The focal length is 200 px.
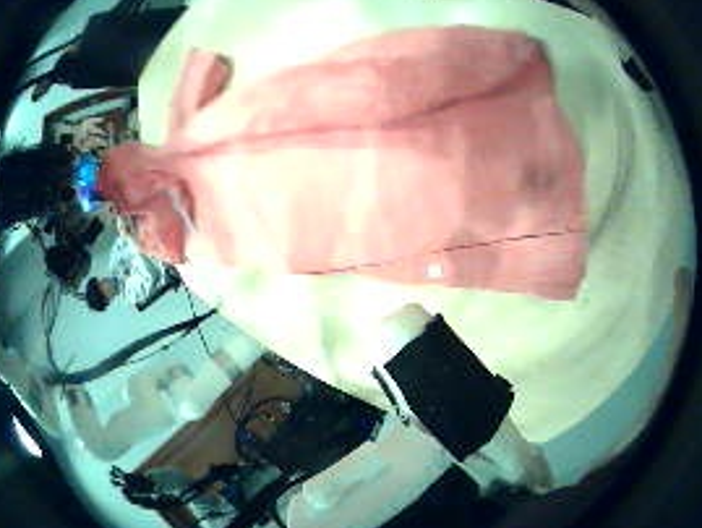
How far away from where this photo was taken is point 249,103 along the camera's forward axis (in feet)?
0.417

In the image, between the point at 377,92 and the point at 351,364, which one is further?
the point at 351,364

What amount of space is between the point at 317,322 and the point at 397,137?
25.4cm

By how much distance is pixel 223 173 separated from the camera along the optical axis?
0.171 meters

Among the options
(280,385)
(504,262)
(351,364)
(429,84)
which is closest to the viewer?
(429,84)

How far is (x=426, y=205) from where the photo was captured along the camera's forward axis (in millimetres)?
133

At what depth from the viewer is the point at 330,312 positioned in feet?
0.841

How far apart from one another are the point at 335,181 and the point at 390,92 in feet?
0.257

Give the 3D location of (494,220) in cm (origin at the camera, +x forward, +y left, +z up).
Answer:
(11.9, -10.2, 2.8)

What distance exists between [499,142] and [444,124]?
3.9 centimetres

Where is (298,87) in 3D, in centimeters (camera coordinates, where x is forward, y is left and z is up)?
(11.6, 3.9, 14.0)

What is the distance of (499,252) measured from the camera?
0.121 m

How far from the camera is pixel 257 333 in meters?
0.435

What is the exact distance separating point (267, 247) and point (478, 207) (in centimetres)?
18.9

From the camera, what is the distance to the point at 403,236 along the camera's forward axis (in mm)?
148

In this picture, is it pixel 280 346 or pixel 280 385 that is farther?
pixel 280 385

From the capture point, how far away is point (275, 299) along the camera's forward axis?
1.006 feet

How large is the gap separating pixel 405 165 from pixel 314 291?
0.599 feet

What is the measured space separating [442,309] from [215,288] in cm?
50.9

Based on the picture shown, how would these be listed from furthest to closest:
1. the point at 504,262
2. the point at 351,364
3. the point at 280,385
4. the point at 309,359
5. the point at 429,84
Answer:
the point at 280,385 > the point at 309,359 > the point at 351,364 > the point at 504,262 > the point at 429,84

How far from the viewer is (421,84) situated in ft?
0.315

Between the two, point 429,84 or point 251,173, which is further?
point 251,173

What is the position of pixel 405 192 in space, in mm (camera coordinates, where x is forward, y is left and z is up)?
(134, -40, 51)
